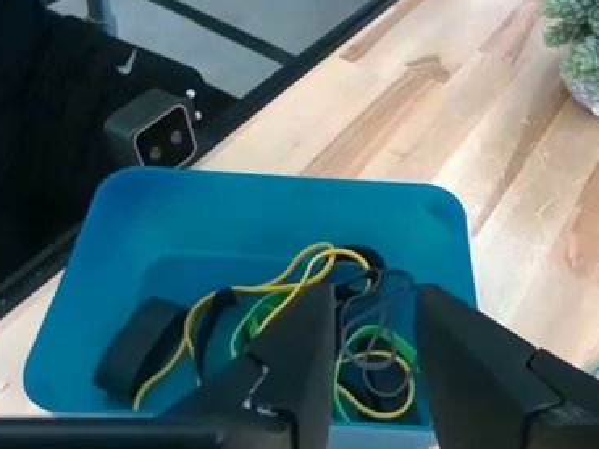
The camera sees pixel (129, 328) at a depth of 27cm.
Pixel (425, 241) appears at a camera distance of 29cm.
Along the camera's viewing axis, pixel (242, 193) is 28cm out.
